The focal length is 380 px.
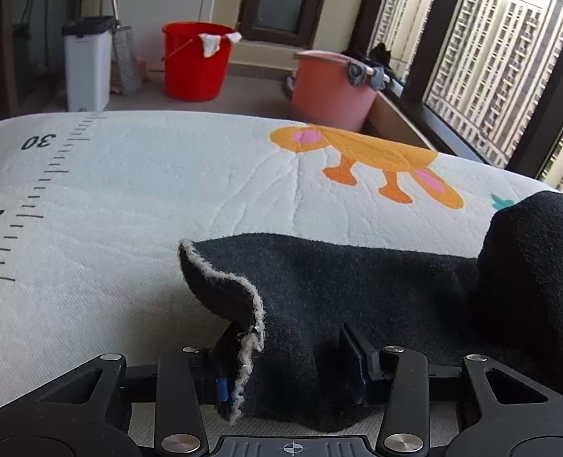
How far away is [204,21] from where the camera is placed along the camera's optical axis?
171.8 cm

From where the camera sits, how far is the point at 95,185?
0.750 feet

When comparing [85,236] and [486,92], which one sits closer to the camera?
[85,236]

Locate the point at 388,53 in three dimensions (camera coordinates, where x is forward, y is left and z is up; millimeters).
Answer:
(1674, -523, 872)

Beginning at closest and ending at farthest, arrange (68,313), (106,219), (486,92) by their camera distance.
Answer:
1. (68,313)
2. (106,219)
3. (486,92)

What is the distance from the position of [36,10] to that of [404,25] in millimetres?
1808

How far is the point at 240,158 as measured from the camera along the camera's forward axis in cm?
29.2

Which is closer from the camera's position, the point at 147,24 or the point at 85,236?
the point at 85,236

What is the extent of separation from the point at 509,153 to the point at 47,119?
3.840 feet

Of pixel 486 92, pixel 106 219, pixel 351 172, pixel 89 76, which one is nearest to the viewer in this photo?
pixel 106 219

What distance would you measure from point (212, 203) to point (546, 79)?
1.075 meters

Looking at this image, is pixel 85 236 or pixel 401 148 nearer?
pixel 85 236

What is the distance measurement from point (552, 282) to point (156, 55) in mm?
1976

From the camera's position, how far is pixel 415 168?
1.141 ft

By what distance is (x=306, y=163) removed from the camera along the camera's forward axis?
12.16 inches

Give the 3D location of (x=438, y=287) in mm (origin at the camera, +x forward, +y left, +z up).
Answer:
(186, -83, -31)

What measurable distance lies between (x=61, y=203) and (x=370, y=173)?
0.244m

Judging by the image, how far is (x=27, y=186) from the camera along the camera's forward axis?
21.3cm

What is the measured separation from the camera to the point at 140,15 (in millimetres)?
1595

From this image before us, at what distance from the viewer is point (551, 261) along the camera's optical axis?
5.98 inches

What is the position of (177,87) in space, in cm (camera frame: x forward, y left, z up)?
(156.1, 46.6, 63.3)

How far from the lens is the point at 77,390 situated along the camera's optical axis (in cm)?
7.4

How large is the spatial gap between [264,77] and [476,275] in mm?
1971
